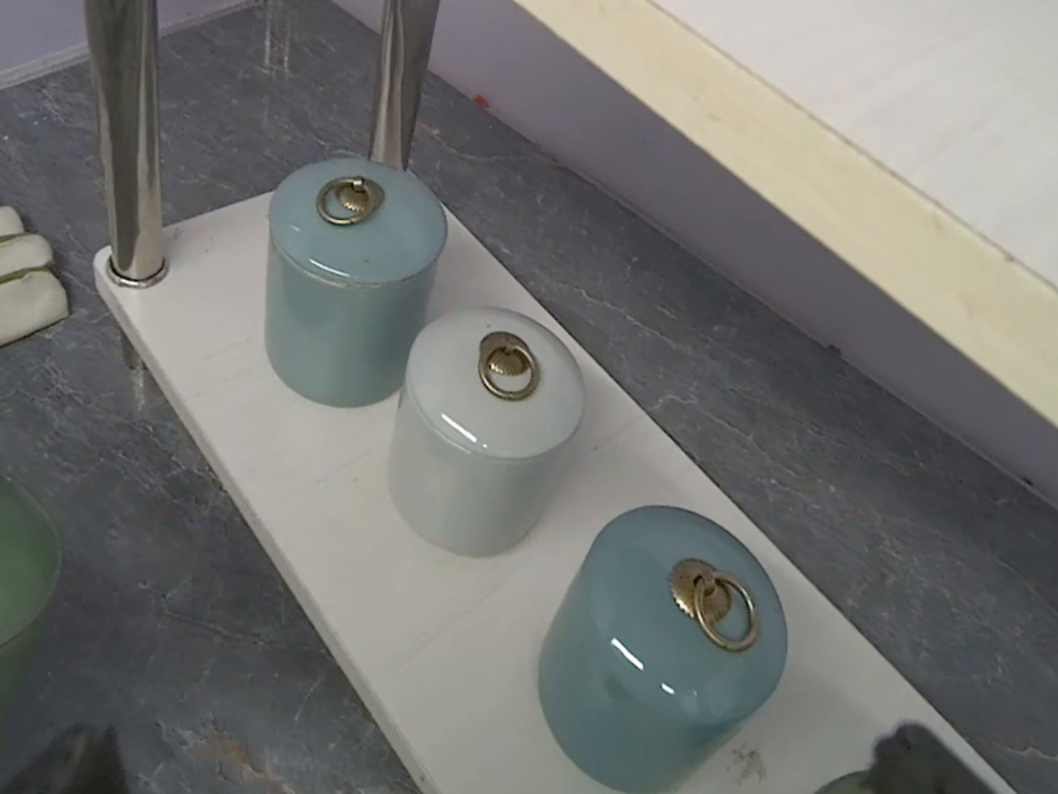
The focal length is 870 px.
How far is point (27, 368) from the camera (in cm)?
47.9
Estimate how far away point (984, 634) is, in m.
0.51
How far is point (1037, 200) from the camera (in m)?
0.13
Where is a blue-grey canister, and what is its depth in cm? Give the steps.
Pixel: (352, 209)
Opposite edges: (351, 406), (360, 158)
Size in pixels = √((360 − 351)² + (406 − 158)²) = 248 px
True size ≈ 11.1 cm
Distance = focal length × true size ÷ size in pixels = 870 × 11.1 ÷ 248 = 38.9 cm
